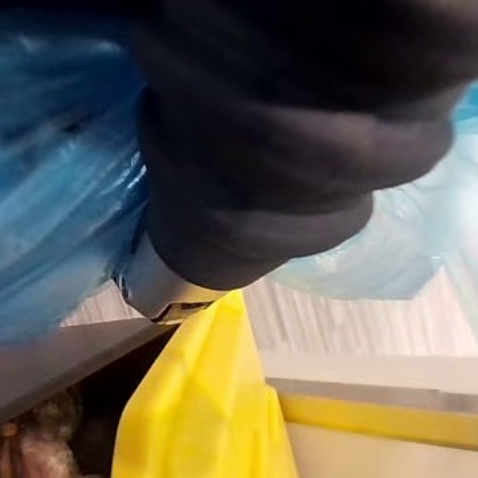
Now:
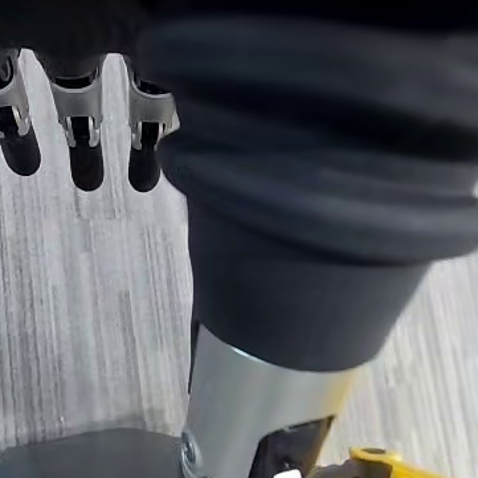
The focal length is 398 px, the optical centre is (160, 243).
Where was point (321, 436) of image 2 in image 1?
moved
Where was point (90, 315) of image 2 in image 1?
out of view
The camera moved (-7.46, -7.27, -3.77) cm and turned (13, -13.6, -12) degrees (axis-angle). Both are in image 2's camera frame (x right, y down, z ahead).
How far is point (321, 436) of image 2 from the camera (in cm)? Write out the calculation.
In image 1: it moved, so can't triangulate
Depth ≈ 11.1 cm
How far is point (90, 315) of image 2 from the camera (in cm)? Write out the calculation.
In image 1: out of view, so can't triangulate
Depth ≈ 67.4 cm
